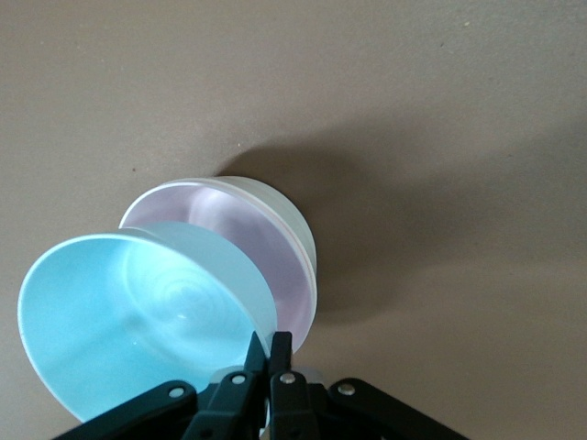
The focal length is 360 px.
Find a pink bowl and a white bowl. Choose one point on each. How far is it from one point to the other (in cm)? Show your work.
Pink bowl: at (266, 247), depth: about 21.9 cm
White bowl: at (279, 205), depth: about 19.9 cm
Difference across the image: about 2.6 cm
Depth difference = 21.9 - 19.9 = 2.0 cm
Distance = sqrt(difference across the image^2 + depth difference^2) = sqrt(2.6^2 + 2.0^2) = 3.3 cm
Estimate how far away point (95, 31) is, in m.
0.209
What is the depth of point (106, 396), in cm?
18.3
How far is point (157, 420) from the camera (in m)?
0.099
